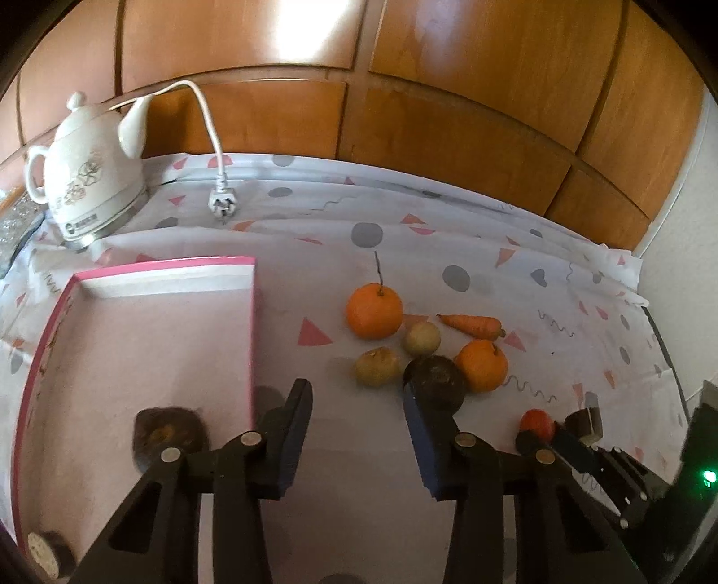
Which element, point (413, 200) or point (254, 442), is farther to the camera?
point (413, 200)

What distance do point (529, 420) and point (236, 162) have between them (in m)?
0.41

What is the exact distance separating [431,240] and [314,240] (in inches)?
4.51

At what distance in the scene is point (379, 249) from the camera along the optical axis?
25.9 cm

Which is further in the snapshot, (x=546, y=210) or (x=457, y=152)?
(x=546, y=210)

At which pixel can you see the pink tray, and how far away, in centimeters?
(139,341), 15.2 centimeters

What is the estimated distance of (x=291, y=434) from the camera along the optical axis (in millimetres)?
84

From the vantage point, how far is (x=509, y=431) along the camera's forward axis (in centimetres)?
16.7

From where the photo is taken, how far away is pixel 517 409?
0.18 m

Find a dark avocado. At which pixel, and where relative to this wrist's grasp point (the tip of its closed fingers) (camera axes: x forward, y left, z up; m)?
[435,382], offset (0.031, -0.049, -0.008)

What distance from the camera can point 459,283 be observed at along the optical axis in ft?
0.85

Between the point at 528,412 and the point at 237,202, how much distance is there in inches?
13.37

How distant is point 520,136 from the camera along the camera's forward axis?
0.30 metres

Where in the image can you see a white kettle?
(92, 177)

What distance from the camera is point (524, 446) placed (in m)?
0.15

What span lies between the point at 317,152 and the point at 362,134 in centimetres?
6.8

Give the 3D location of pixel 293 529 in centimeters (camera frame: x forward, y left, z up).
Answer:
(10.7, 3.3, -11.2)

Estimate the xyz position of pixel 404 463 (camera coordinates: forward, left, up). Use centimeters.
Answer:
(14.3, -2.8, -8.8)

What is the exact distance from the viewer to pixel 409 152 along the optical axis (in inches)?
13.32

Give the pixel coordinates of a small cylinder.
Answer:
[47,550]
